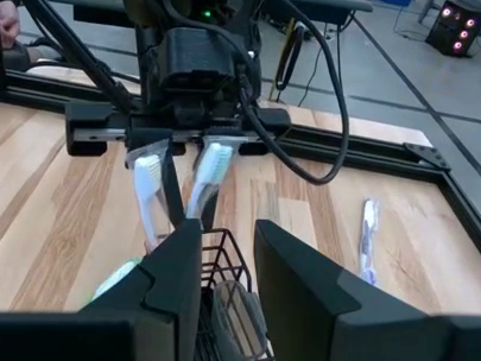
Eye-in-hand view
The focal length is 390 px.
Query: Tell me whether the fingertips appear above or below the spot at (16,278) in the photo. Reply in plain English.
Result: The fingertips appear above the spot at (16,278) in the photo.
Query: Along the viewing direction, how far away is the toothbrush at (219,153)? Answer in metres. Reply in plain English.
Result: 0.289 m, roughly.
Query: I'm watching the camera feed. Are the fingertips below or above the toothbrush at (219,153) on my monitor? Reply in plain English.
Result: In the picture, the fingertips are below the toothbrush at (219,153).
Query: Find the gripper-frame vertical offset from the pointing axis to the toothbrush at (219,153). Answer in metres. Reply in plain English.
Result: Move 0.034 m down.
